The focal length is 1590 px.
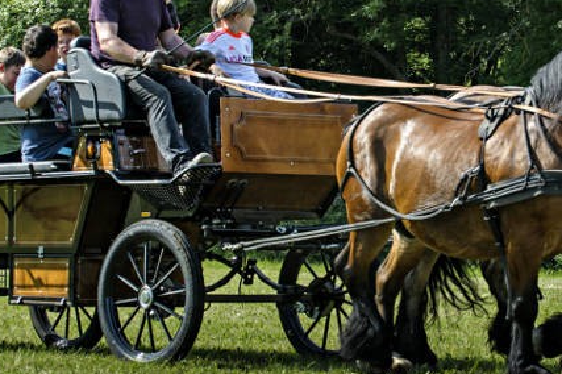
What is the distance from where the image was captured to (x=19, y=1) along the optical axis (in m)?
28.3

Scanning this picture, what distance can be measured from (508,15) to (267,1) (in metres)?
4.65

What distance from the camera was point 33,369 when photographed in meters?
9.35

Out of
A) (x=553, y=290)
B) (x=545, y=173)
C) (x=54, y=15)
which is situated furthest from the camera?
(x=54, y=15)

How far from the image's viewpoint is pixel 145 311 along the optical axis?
9813mm

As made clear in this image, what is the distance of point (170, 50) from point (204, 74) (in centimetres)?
32

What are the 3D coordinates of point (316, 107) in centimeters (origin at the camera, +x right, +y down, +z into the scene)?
(23, -51, 1022)

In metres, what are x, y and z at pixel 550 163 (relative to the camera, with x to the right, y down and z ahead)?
(1.43, -0.12, 8.39)

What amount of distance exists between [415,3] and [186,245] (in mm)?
20675

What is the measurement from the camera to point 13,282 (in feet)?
35.6

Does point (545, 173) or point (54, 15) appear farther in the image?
point (54, 15)

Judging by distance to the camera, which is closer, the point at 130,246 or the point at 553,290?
the point at 130,246

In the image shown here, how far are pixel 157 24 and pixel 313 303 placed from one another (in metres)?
2.10

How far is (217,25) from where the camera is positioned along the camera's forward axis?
434 inches

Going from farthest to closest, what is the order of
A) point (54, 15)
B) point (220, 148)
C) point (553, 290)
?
point (54, 15) > point (553, 290) > point (220, 148)

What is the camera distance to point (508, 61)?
95.1 ft

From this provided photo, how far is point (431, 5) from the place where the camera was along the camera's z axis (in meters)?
30.2

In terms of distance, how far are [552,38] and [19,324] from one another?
16862 mm

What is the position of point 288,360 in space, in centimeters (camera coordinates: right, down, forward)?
(5, 113, 1050)

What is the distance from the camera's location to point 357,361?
9.50 m

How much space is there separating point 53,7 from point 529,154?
2022 centimetres

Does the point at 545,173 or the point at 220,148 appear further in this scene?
the point at 220,148

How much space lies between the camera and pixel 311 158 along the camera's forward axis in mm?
10164
